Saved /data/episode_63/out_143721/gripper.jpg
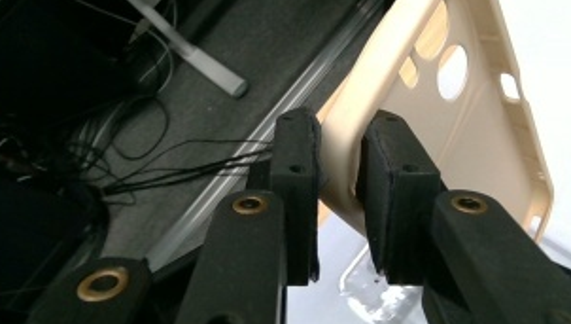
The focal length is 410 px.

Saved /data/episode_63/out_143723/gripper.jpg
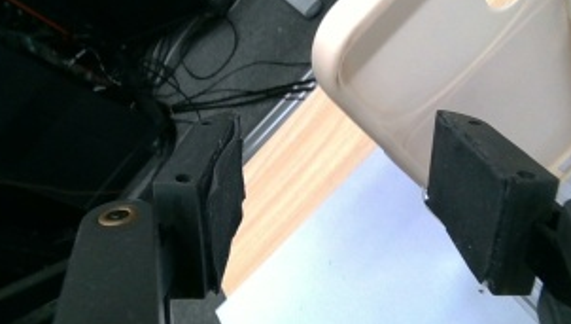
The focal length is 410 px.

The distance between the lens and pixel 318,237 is 0.28 m.
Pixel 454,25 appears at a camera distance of 0.12 m.
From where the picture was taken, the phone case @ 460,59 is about 0.12 m away.
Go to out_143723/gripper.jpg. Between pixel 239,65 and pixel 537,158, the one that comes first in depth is pixel 537,158.
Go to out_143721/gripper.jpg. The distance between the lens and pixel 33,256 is 1.33 m.
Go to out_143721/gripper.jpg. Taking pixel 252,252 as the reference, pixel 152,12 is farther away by 1.38 m.
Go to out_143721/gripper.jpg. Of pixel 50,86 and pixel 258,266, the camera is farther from pixel 50,86.
